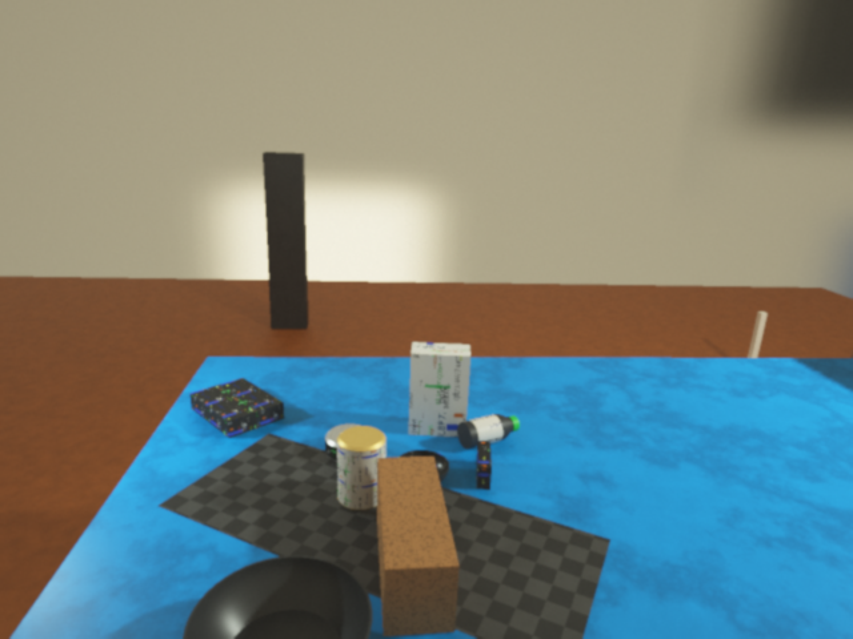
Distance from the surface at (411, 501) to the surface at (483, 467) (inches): 8
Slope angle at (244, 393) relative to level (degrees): 0
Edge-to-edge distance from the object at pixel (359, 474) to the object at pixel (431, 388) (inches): 7
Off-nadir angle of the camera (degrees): 72
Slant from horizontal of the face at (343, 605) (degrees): 54
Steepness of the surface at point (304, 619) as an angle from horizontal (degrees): 0
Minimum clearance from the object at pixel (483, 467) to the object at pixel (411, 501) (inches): 4
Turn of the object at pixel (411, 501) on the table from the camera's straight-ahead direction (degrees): 7
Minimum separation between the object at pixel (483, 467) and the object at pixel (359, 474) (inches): 6
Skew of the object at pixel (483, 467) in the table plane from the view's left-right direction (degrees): 86
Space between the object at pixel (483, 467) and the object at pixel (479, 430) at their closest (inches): 1
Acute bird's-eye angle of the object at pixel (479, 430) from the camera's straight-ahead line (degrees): 61
